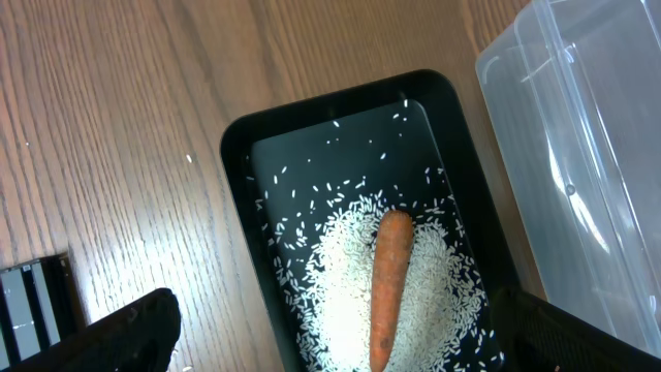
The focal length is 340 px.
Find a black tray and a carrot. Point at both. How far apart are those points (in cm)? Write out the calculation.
Black tray: pixel (287, 134), depth ≈ 28.1 cm
Carrot: pixel (396, 228), depth ≈ 25.9 cm
Offset across the image ≈ 11.5 cm
Depth offset = 28.1 − 25.9 = 2.2 cm
Distance = √(offset across the image² + depth offset²) = √(11.5² + 2.2²) = 11.7 cm
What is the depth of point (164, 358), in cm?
8.9
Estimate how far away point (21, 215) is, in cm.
25.2
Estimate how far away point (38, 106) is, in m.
0.261
